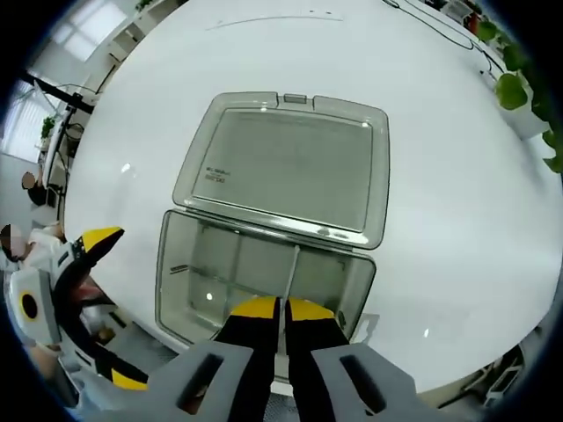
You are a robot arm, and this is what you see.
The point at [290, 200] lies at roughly five inches from the camera.
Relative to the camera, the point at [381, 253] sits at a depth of six inches.
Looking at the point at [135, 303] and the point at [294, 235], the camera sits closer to the point at [294, 235].
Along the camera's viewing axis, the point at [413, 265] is five inches out.
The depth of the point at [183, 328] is five inches.
